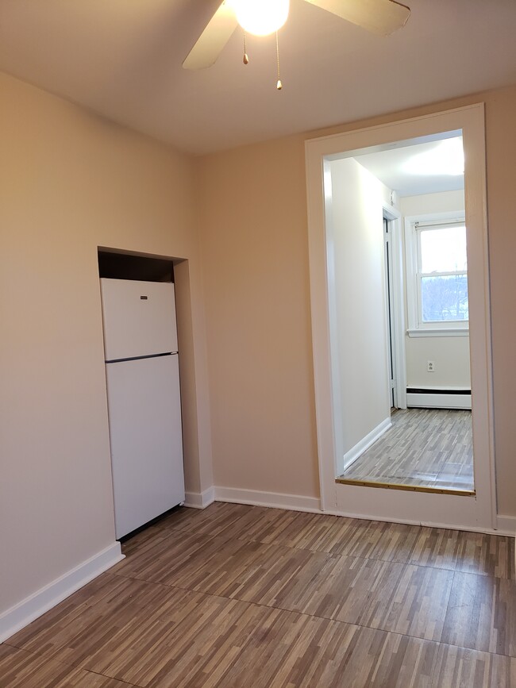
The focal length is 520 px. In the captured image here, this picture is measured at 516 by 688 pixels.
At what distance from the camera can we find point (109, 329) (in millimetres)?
2883

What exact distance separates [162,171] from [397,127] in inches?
57.7

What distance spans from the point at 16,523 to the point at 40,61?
2.01m

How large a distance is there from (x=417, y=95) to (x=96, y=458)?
2602mm

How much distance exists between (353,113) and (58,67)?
162 cm

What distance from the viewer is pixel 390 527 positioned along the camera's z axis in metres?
3.09

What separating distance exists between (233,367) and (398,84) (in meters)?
1.99

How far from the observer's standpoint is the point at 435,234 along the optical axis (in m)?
6.14

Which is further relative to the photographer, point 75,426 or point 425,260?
point 425,260

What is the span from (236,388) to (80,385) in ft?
4.03

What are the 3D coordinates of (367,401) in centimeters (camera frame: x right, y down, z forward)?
(94, 49, 442)

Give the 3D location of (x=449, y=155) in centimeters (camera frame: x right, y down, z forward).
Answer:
(161, -159, 433)

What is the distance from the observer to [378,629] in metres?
2.12

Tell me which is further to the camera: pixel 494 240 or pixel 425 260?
pixel 425 260

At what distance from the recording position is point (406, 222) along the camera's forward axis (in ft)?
20.2

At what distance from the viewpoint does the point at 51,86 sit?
96.0 inches

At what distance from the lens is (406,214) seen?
6.15 meters

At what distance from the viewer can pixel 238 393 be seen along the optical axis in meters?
3.61

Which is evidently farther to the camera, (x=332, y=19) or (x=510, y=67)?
(x=510, y=67)

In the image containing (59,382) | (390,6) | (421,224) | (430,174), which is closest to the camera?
(390,6)

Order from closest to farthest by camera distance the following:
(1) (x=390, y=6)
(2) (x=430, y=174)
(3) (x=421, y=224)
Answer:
(1) (x=390, y=6)
(2) (x=430, y=174)
(3) (x=421, y=224)

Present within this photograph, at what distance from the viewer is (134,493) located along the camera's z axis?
3070 mm

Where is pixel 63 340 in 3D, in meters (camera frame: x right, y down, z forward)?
(-0.96, -0.02, 2.55)
